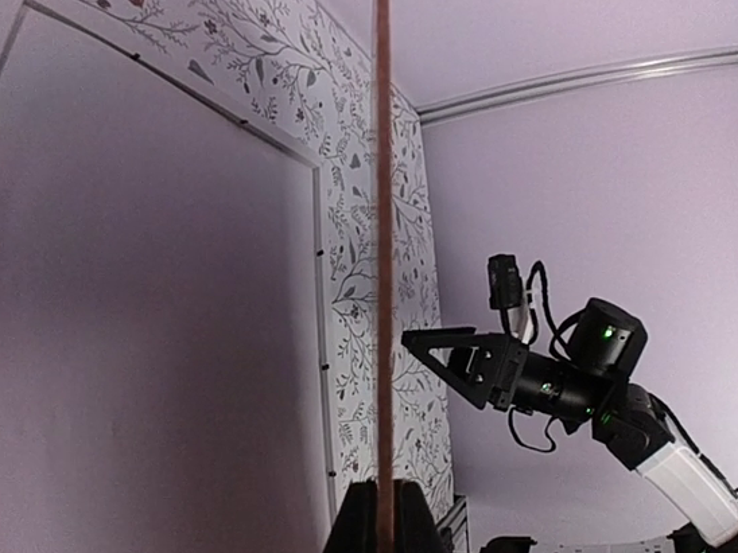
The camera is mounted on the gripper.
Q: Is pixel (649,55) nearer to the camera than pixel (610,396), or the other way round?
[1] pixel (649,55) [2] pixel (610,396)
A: 2
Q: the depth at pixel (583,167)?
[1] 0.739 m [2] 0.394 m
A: 1
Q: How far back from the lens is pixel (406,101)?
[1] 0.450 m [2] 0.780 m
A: 2
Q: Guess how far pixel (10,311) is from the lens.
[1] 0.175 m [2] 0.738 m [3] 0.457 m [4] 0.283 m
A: 1
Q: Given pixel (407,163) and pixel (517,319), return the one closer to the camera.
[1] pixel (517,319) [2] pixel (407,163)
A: 1
